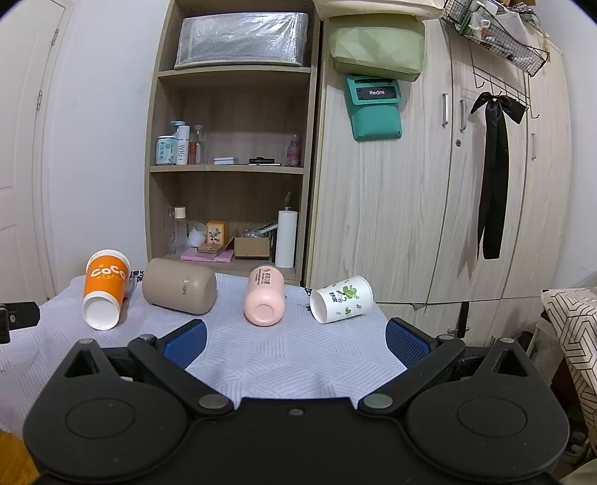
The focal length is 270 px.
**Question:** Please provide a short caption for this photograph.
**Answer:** A robotic gripper faces assorted drinkware on a cloth-covered surface before a shelf and a pale wardrobe.

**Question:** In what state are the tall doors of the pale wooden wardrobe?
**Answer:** Shut

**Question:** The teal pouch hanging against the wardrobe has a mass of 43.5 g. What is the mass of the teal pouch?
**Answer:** 43.5 g

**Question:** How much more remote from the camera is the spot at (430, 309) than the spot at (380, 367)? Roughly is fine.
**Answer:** 0.52 m.

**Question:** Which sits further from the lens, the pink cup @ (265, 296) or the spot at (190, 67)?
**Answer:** The spot at (190, 67).

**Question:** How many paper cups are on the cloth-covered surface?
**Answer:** Two paper cups

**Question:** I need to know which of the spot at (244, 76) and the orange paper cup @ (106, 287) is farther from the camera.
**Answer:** The spot at (244, 76).

